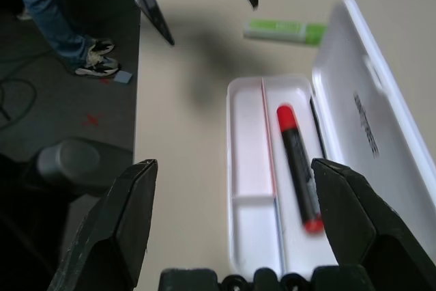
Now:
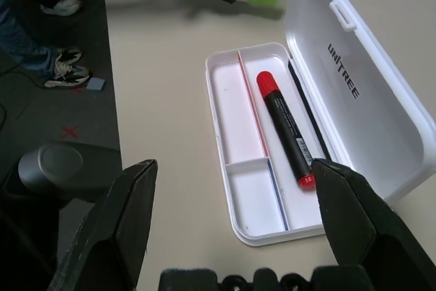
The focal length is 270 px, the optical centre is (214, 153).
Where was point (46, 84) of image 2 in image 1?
[76, 71]
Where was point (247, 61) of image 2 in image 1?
[269, 89]
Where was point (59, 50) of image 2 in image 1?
[93, 40]
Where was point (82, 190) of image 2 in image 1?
[94, 187]
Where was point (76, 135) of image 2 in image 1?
[97, 125]
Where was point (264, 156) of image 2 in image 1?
[271, 193]
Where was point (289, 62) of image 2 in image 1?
[311, 98]
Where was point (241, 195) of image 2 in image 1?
[243, 229]
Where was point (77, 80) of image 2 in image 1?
[106, 71]
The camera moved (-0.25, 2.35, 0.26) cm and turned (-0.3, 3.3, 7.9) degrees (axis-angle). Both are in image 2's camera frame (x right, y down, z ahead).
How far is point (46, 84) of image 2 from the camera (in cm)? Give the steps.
In image 1: (76, 71)
Lens distortion: small
Corrected for the turn = (76, 71) rotated by (0.3, -3.3, -7.9) degrees = (45, 88)
Shift in y = 88 - 84 = 4 px, too small to triangulate
Estimated depth ≈ 134.4 cm
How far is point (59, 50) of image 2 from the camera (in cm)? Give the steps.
In image 1: (93, 40)
Lens distortion: small
Corrected for the turn = (93, 40) rotated by (0.3, -3.3, -7.9) degrees = (58, 54)
Shift in y = 54 - 50 = 4 px, too small to triangulate
Estimated depth ≈ 134.1 cm
